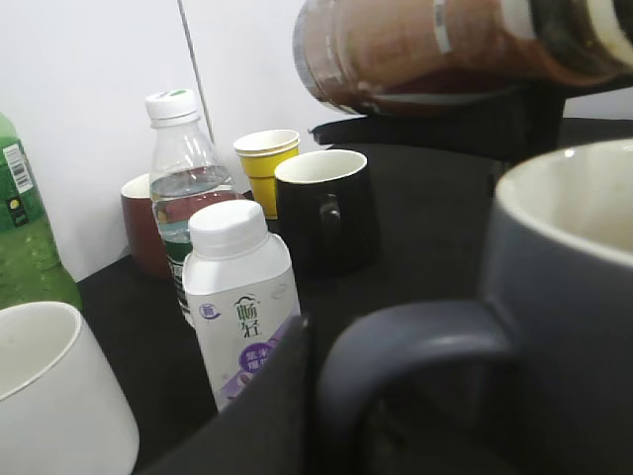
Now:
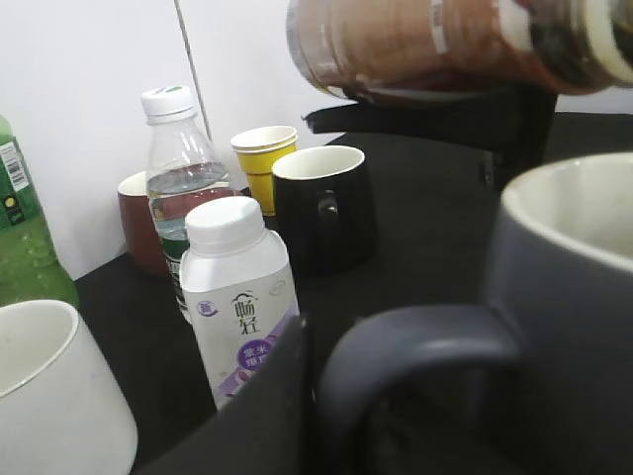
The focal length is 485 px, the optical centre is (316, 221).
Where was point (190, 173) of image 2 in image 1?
[193, 176]
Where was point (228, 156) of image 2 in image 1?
[231, 160]
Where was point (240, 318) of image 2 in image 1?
[242, 321]
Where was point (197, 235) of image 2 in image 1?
[200, 237]
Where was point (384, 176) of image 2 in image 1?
[386, 180]
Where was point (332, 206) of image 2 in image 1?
[334, 210]
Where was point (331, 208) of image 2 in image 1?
[333, 212]
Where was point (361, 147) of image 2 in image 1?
[363, 152]
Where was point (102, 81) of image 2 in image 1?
[106, 84]
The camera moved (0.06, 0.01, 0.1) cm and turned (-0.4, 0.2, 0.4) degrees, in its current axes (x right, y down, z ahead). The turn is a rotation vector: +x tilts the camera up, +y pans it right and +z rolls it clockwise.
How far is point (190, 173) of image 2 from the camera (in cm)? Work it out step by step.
In image 1: (193, 176)
Lens distortion: small
Corrected for the turn = (193, 176) rotated by (0.4, -0.2, -0.4) degrees = (191, 173)
Disparity in x = 191 − 190 = 1 px, too small to triangulate
Depth by eye ≈ 32.2 cm
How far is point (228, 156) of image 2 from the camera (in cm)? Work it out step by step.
In image 1: (231, 160)
Lens distortion: small
Corrected for the turn = (231, 160) rotated by (0.4, -0.2, -0.4) degrees = (229, 157)
Disparity in x = 229 − 228 = 1 px, too small to triangulate
Depth by eye ≈ 59.7 cm
